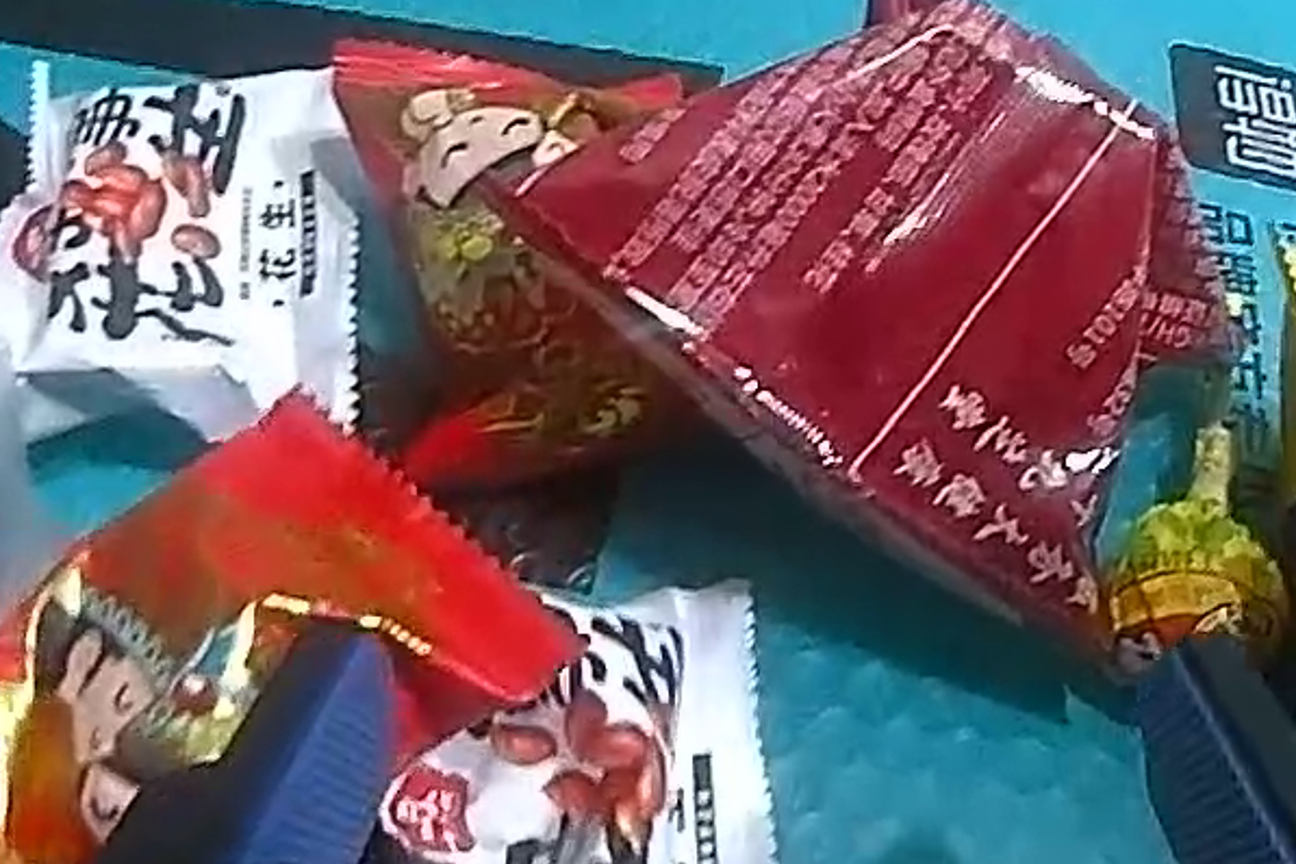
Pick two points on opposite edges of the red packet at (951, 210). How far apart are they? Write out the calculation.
Real span ≈ 6.3 cm
Edges: (773, 459), (1062, 55)
Span in the image = √((1062 - 773)² + (459 - 55)²) = 497 px
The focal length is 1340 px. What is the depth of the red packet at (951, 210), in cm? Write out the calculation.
Depth = focal length · real span / span in the image = 1340 · 6.3 / 497 = 17.0 cm
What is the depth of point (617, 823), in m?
0.131
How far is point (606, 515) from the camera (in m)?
0.186
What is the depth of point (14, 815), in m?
0.108
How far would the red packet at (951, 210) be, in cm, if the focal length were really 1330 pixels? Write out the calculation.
Depth = focal length · real span / span in the image = 1330 · 6.3 / 497 = 16.9 cm
